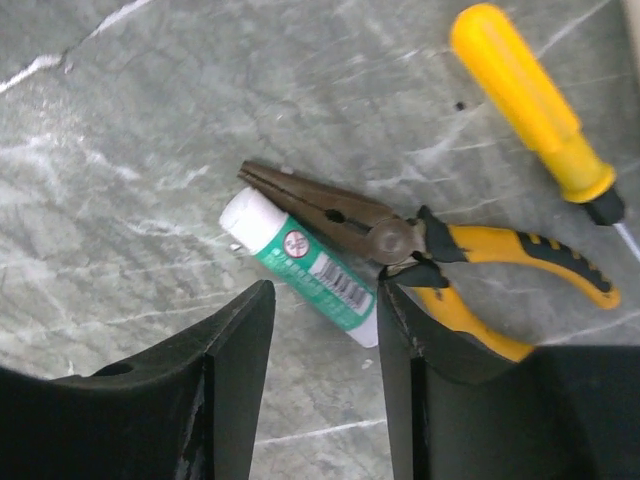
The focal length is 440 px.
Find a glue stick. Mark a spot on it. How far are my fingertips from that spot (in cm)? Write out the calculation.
Where the fingertips would meet: at (325, 292), depth ≈ 14.9 cm
Glue stick: at (258, 224), depth ≈ 14.7 cm
Ahead = object depth − fingertip depth = 14.7 − 14.9 = -0.2 cm
Right of the fingertips ≈ -2.2 cm
Down from the fingertips ≈ -2.3 cm
Total distance = √(ahead² + right² + down²) = √((-0.2)² + (-2.2)² + (-2.3)²) = 3.2 cm
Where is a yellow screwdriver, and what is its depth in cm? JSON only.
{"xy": [491, 49], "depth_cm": 13.9}
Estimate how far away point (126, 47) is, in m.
0.139
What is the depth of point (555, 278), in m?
0.192
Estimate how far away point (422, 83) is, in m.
0.155
